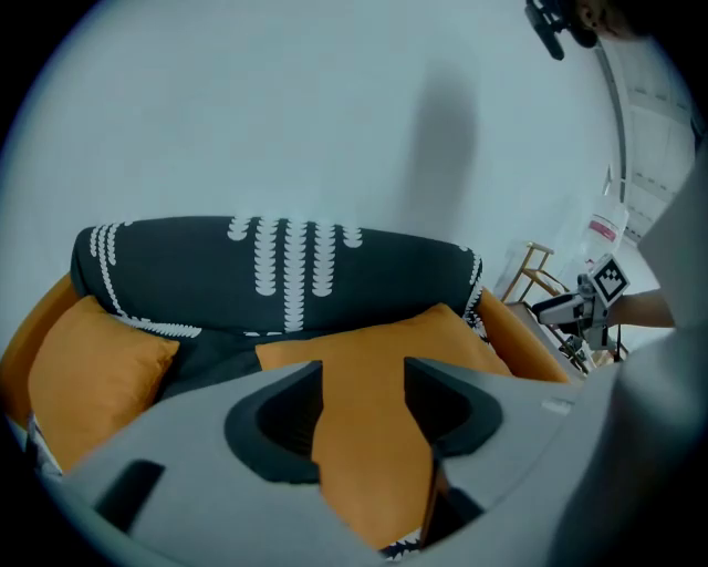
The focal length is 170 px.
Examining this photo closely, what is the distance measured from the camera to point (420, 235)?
47.2cm

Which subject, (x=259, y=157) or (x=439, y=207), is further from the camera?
(x=439, y=207)

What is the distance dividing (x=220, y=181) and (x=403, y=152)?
1.397 feet

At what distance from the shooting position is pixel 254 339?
384mm

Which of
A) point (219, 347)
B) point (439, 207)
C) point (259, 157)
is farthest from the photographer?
point (439, 207)

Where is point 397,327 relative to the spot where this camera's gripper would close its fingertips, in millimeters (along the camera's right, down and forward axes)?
(86, 55, 267)

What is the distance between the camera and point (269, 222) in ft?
1.11

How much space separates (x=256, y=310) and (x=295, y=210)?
259 mm

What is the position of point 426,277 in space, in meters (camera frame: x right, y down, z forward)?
(0.202, -0.010, 0.470)

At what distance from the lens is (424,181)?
38.4 cm

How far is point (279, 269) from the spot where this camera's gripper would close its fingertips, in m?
0.31

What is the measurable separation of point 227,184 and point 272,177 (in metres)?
0.11

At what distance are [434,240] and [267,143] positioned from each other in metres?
0.50

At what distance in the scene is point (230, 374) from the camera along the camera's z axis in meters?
0.27

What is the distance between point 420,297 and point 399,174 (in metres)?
0.34

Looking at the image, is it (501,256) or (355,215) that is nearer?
(355,215)

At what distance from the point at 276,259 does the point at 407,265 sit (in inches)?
12.95

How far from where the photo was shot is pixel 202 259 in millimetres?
297

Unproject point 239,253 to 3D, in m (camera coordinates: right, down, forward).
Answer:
(-0.257, -0.060, 0.318)

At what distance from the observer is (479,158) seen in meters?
0.36

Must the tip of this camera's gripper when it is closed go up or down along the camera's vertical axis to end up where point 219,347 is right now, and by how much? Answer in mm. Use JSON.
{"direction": "down", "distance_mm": 110}

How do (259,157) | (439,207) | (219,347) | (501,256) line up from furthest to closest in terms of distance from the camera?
(501,256)
(439,207)
(219,347)
(259,157)

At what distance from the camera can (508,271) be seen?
2.237 ft

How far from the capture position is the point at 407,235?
1.476 feet

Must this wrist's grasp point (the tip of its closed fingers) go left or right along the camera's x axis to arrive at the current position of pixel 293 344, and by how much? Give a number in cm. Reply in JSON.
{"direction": "left", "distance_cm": 13.0}

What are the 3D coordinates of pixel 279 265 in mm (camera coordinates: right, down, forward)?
(-173, -34, 350)

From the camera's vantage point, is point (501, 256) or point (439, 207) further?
point (501, 256)
